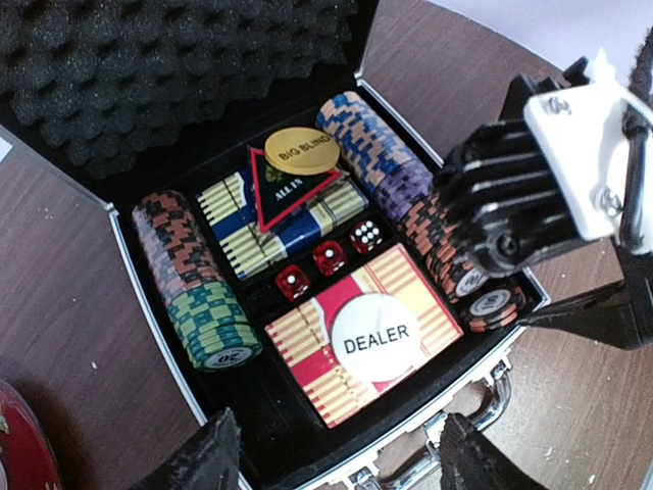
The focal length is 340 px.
1. Let's figure out how wide the white dealer disc at pixel (374, 336) is. [inches] Number only.
1.8
2. The chrome handle at pixel (497, 383) is how far from the camera? [inches] Number only.
6.8
3. What's the distance between the chrome handle at pixel (497, 383) and the white dealer disc at pixel (374, 336)? [inches] Number only.
3.1
